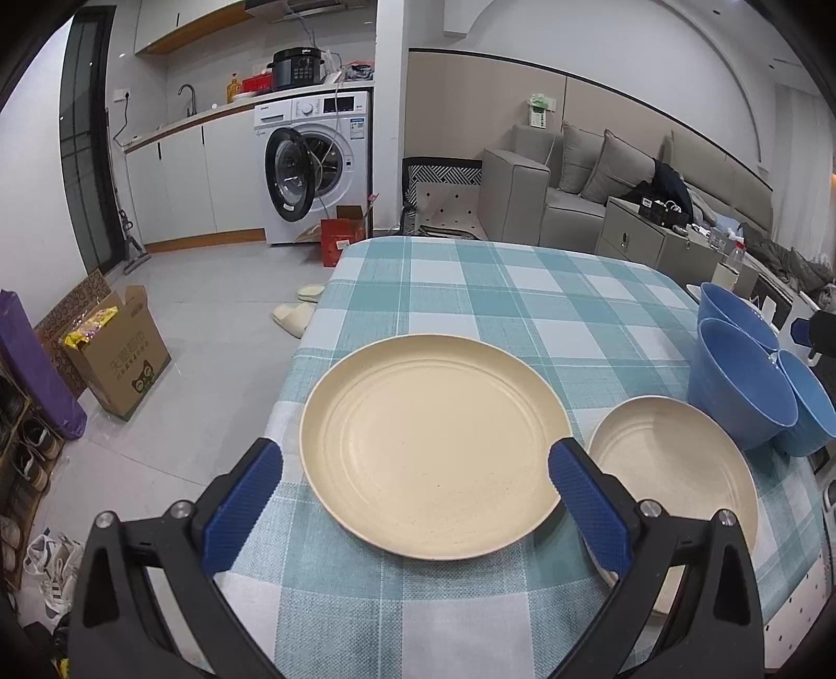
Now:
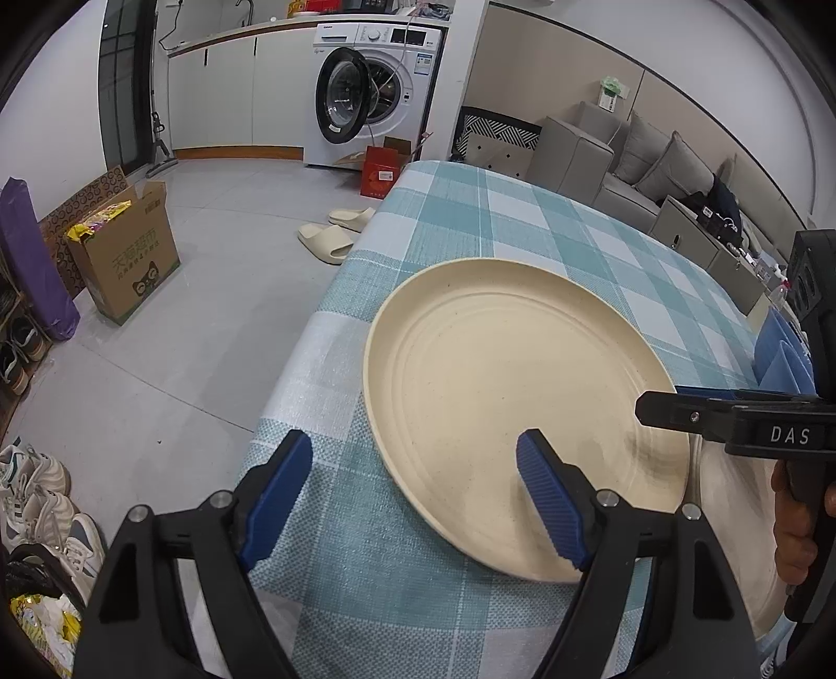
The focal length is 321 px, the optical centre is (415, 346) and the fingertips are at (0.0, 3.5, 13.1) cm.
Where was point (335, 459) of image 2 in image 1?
[294, 496]
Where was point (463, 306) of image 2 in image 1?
[376, 379]
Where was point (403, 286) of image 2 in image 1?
[325, 376]
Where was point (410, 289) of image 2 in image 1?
[331, 377]
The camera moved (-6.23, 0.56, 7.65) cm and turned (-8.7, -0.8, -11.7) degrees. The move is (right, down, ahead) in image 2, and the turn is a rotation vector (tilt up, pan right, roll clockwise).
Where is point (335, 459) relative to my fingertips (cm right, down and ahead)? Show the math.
In image 1: (294, 496)
Lens distortion: too large to triangulate
Depth ~ 13.2 cm
Right of the camera ~ -3.5 cm
Down from the camera ~ 4.9 cm
From the fingertips = (right, down, depth) - fingertips = (-3.5, 4.9, 13.2) - (0.0, 3.5, 13.1) = (-3.5, 1.4, 0.1) cm
Between the fingers? maybe
